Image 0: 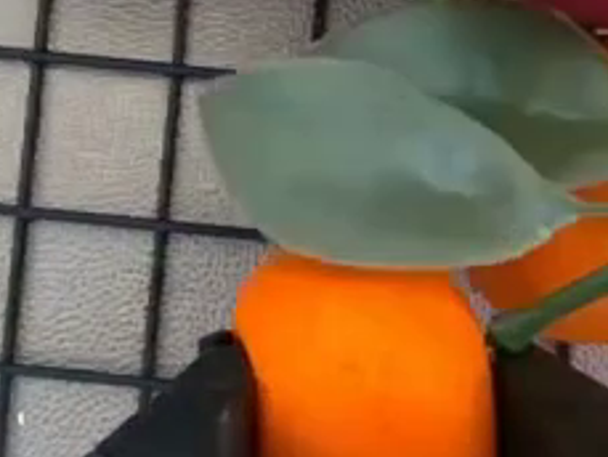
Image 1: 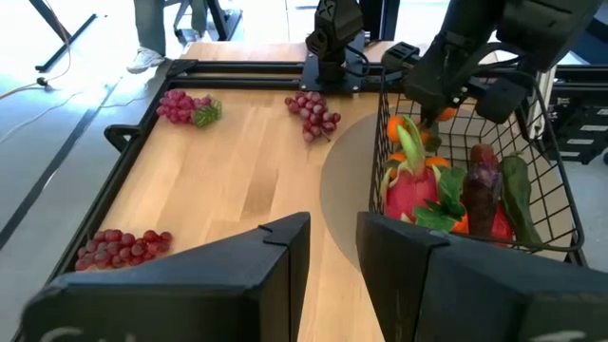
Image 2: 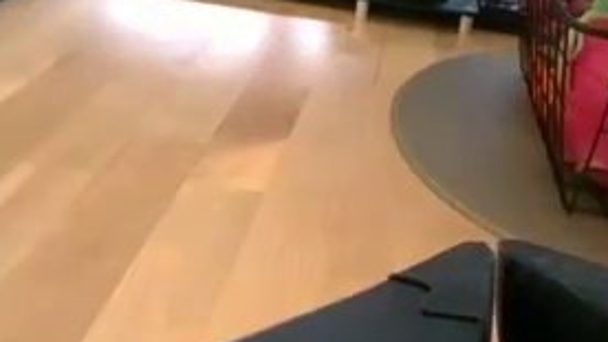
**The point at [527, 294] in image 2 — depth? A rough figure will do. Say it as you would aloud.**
Eight centimetres

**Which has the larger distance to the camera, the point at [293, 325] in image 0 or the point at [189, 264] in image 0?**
The point at [189, 264] in image 0

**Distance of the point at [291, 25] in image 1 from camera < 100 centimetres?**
No

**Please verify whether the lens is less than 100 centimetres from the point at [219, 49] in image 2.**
Yes

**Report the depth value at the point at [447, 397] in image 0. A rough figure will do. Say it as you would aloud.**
Nine centimetres

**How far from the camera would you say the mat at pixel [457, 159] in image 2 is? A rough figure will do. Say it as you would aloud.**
Forty-seven centimetres

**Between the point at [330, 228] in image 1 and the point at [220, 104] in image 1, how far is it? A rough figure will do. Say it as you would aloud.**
Thirty-six centimetres

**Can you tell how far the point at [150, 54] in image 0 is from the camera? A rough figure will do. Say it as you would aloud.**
Sixteen centimetres

